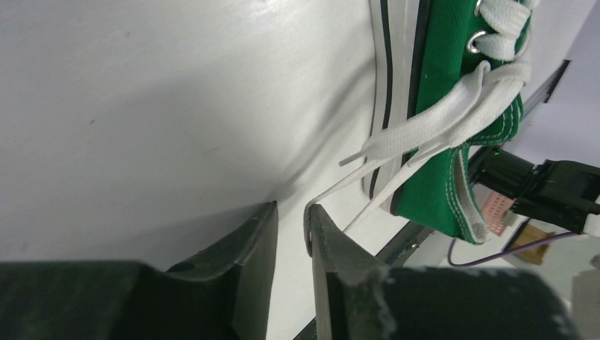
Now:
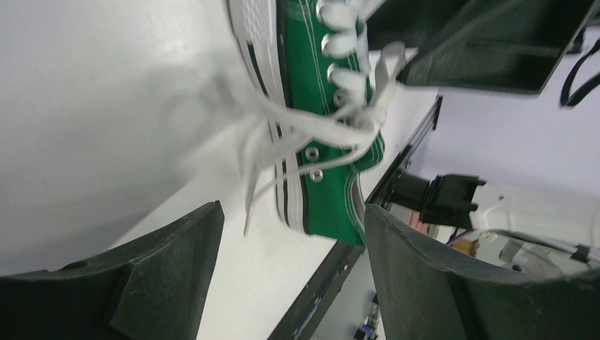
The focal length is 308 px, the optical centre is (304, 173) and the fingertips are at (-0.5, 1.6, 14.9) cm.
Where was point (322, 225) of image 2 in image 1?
[415, 209]
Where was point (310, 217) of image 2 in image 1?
[402, 199]
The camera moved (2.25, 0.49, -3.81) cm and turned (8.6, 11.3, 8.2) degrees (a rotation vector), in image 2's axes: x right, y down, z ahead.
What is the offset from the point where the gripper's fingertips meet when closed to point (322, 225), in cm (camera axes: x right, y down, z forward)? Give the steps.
Match in image 1: (415, 209)
Lens distortion: small
Corrected for the turn = (415, 209) rotated by (-8.6, -11.3, -8.2) degrees = (359, 242)
Parallax in x = 359 - 322 = 37 px
Pixels from centre = 359 - 304 = 55 px
Depth = (focal length × move right - pixels from centre × move ahead) / parallax = (308 × 2.25 - 55 × (-3.81)) / 37 = (693 - (-209.55)) / 37 = 902.55 / 37 = 24.4 cm
Right of the camera = (x - centre x) × depth / focal length = (322 - 304) × 24.4 / 308 = 1.4 cm
Down from the camera = (y - centre y) × depth / focal length = (225 - 173) × 24.4 / 308 = 4.1 cm
Offset = (right, down, depth) - fingertips = (1.4, 4.1, 24.4) - (-0.5, 1.6, 14.9) = (1.9, 2.5, 9.5) cm
Would closing now pinch that exact spot? no
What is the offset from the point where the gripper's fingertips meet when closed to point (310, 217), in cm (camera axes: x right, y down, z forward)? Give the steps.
Match in image 1: (402, 199)
Lens distortion: small
Corrected for the turn = (402, 199) rotated by (-8.6, -11.3, -8.2) degrees = (346, 235)
Parallax in x = 346 - 310 = 36 px
Pixels from centre = 346 - 304 = 42 px
Depth = (focal length × move right - pixels from centre × move ahead) / parallax = (308 × 2.25 - 42 × (-3.81)) / 36 = (693 - (-160.02)) / 36 = 853.02 / 36 = 23.7 cm
Right of the camera = (x - centre x) × depth / focal length = (310 - 304) × 23.7 / 308 = 0.5 cm
Down from the camera = (y - centre y) × depth / focal length = (217 - 173) × 23.7 / 308 = 3.4 cm
Offset = (right, down, depth) - fingertips = (0.5, 3.4, 23.7) - (-0.5, 1.6, 14.9) = (1.0, 1.8, 8.8) cm
Would closing now pinch that exact spot? no
